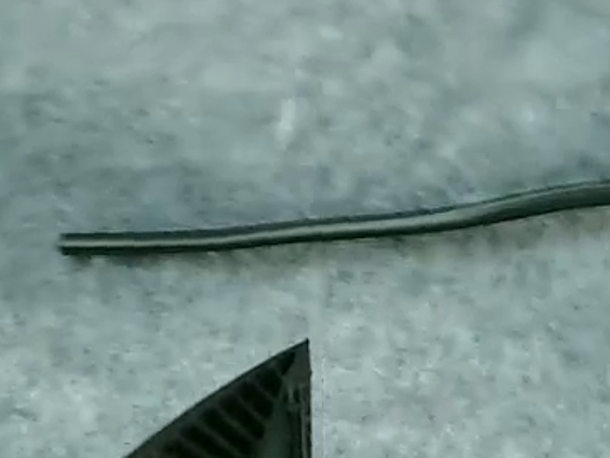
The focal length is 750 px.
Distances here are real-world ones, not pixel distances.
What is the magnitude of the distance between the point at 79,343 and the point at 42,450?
31 mm

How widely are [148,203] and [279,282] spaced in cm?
3.5

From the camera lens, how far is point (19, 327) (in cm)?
18.8

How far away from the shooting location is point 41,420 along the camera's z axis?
7.51 inches

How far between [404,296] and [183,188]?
0.185ft

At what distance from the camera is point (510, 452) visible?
175 mm

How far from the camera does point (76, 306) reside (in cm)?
18.4

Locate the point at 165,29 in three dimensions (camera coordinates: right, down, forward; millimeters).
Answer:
(-31, -44, 170)

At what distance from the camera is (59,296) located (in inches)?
7.25

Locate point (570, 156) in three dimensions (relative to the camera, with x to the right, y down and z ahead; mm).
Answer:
(57, -16, 161)

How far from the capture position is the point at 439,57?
0.162 m

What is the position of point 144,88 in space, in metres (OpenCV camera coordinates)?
(-0.036, -0.031, 0.173)

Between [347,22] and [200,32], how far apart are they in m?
0.032

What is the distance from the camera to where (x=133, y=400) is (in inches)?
7.27

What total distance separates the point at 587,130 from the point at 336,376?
0.079 metres

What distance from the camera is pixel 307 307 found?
176mm

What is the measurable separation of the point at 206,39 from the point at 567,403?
0.379 feet

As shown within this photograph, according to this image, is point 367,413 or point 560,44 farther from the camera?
point 367,413

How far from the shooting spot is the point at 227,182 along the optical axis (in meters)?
0.174
